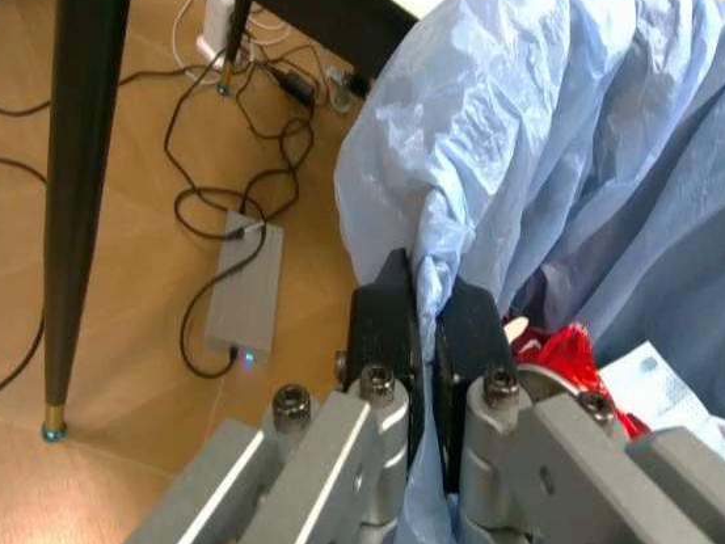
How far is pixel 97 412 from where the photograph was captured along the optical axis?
0.783 m

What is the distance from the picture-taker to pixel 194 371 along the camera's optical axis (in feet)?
2.886

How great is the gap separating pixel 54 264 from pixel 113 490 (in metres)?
0.396

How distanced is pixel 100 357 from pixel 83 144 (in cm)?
53.3

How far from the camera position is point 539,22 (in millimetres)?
144

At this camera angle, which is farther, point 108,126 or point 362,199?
point 108,126

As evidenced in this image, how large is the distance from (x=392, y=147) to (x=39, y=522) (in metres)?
0.831

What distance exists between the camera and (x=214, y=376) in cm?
89.2

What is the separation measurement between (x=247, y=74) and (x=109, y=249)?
59.7 cm

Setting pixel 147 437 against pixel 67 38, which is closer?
pixel 67 38

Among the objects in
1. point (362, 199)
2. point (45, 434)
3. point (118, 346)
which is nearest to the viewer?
point (362, 199)

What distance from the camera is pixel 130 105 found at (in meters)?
1.083

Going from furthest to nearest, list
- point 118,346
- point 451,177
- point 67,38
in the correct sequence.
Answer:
point 118,346, point 67,38, point 451,177

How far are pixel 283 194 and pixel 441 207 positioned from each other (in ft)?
3.551

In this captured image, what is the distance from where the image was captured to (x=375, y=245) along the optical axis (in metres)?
0.148

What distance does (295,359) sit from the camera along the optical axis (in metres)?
0.980

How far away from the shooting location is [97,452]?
2.487 feet

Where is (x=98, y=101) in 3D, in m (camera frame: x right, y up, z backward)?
(-0.225, 0.110, -0.374)

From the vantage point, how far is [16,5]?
3.525ft

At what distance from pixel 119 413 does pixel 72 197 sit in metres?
0.472

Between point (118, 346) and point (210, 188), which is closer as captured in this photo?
point (118, 346)

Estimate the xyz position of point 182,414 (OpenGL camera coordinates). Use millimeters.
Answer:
(-347, -208, -837)

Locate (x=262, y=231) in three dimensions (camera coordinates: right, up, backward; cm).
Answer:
(-23.7, 7.3, -103.5)
